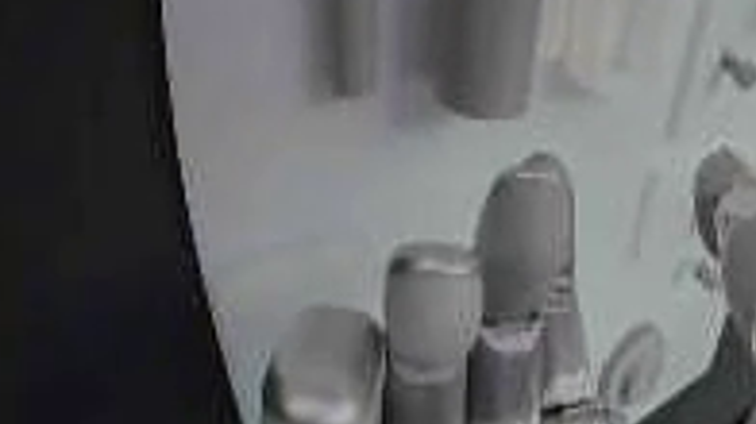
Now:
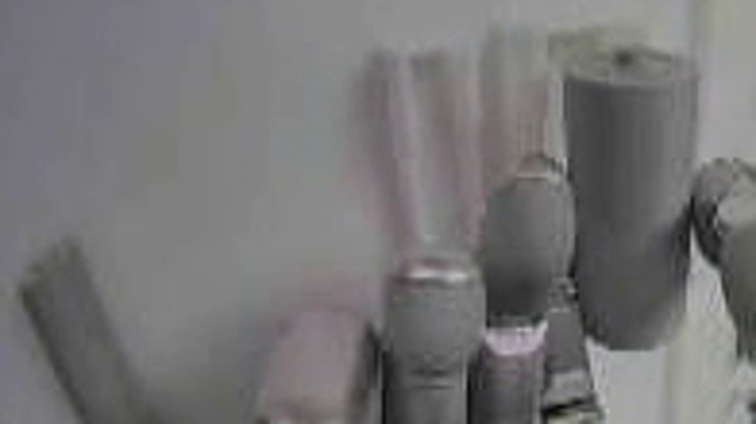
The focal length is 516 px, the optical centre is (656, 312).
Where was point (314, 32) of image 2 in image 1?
out of view
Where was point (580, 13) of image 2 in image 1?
out of view
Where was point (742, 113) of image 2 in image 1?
[737, 20]
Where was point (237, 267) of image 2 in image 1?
out of view
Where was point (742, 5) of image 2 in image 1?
out of view
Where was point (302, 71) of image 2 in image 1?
out of view
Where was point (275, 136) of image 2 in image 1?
out of view
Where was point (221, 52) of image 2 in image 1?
out of view
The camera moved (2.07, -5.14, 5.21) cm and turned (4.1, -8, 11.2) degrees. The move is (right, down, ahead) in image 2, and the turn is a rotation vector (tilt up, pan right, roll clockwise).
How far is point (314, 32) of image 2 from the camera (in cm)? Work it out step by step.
In image 1: out of view, so can't triangulate
Depth ≈ 9.6 cm
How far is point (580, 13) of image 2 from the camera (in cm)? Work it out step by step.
In image 1: out of view, so can't triangulate
Depth ≈ 14.9 cm
